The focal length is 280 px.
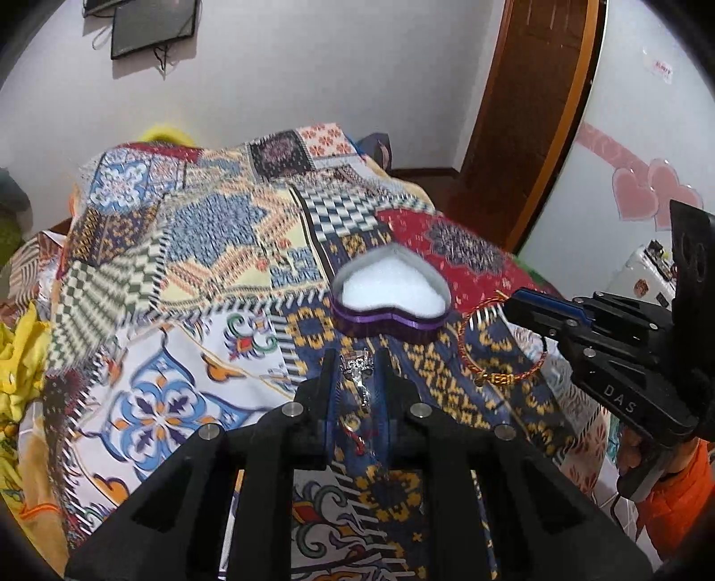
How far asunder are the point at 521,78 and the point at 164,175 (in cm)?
204.3

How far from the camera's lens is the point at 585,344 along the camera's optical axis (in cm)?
10.3

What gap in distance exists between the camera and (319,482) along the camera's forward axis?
12.0cm

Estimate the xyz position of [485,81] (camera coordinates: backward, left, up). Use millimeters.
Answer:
(-1430, -939, 1524)

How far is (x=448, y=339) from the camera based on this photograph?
0.735ft

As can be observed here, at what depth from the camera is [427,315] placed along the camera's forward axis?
0.667ft

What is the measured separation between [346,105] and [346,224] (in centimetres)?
133.8

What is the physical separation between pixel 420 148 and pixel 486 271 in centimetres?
180.5

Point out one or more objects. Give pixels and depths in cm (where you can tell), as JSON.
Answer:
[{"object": "patchwork bedspread", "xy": [201, 250], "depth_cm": 25.8}, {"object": "purple heart-shaped box", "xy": [391, 297], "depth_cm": 23.0}, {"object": "silver ring", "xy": [358, 371]}]

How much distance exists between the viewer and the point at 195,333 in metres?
0.20

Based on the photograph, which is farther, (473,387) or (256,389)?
(473,387)

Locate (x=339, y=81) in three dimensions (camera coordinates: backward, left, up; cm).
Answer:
(-116.0, 9.9, 110.0)

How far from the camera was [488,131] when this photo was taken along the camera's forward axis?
5.311 ft

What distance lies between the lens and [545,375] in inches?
7.65

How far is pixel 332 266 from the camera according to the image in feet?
0.93

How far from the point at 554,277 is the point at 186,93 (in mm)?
1883

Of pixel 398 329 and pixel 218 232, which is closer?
pixel 398 329

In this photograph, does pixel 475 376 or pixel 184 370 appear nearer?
pixel 184 370
